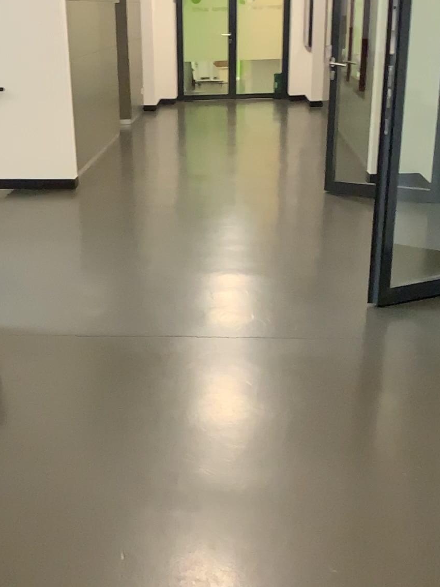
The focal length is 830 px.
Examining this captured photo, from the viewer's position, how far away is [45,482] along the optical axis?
2.77 m

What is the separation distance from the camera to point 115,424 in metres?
3.17

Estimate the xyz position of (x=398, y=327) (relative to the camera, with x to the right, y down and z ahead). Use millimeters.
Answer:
(870, 166, 4105)

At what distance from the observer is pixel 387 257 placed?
14.5 feet

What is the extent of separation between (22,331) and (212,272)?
1319 millimetres

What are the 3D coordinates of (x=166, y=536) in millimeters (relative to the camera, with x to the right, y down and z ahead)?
(-164, 739, 2485)

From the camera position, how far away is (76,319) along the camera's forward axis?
4.24 m

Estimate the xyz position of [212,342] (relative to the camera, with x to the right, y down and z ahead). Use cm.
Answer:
(-4, 23, 395)

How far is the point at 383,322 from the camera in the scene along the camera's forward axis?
4.16m

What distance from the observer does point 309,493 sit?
2.71 m

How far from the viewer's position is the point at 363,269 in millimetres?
4959

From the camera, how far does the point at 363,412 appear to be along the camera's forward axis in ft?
10.7

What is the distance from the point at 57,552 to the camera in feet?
7.88
